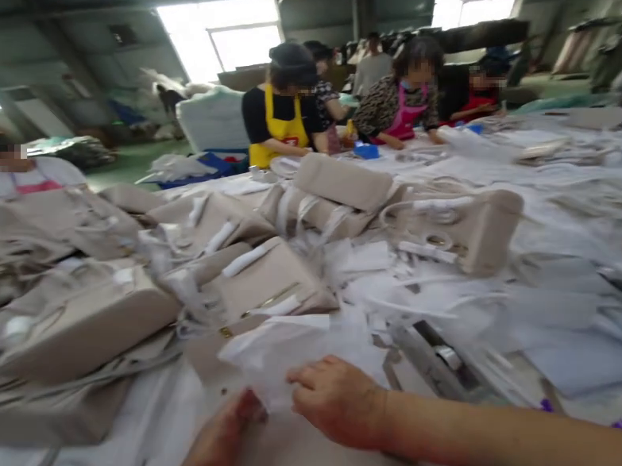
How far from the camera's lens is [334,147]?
185.2 cm

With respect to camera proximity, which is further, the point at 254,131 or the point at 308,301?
the point at 254,131

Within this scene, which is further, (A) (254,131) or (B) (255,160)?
(B) (255,160)

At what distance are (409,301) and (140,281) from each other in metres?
0.622

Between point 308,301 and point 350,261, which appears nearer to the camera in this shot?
point 308,301

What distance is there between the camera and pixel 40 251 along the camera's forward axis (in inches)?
31.82

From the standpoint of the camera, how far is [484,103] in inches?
73.40

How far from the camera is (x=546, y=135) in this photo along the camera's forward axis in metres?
1.332

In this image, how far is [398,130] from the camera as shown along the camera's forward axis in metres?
1.580

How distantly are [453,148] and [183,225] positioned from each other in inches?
55.83

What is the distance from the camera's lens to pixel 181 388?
533mm

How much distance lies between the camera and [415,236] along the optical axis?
0.638 m

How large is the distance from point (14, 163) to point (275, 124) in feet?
5.738

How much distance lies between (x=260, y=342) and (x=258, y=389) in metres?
0.079

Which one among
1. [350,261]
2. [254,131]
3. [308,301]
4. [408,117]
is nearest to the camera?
[308,301]

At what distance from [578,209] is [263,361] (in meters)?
1.008

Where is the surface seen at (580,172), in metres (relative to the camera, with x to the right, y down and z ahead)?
(1.136, -0.345, 1.009)

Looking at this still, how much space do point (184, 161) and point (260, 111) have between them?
1.581 m

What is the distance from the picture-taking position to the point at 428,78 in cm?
120.2

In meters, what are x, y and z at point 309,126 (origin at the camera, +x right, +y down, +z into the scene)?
(-0.007, -0.824, 1.369)

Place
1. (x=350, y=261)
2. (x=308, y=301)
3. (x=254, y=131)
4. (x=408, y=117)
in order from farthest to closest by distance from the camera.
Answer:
(x=408, y=117)
(x=254, y=131)
(x=350, y=261)
(x=308, y=301)

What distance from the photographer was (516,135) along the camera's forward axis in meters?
1.393

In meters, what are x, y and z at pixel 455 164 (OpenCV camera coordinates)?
(0.671, -0.431, 1.114)
